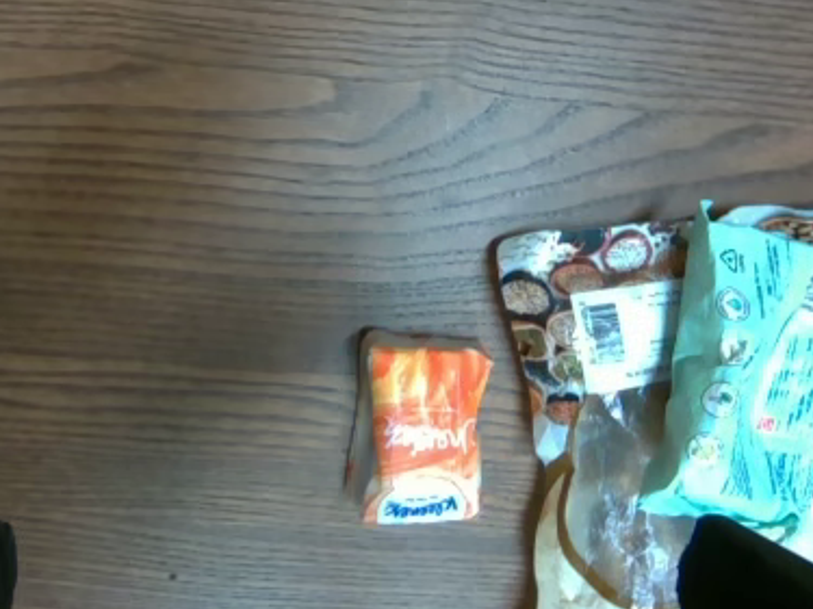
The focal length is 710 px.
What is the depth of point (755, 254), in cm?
26.2
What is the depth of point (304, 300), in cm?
29.7
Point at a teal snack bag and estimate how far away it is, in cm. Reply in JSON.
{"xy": [775, 265], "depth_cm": 26.3}
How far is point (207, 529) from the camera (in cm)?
30.8
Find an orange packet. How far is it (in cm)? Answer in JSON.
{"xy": [413, 454], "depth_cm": 27.5}
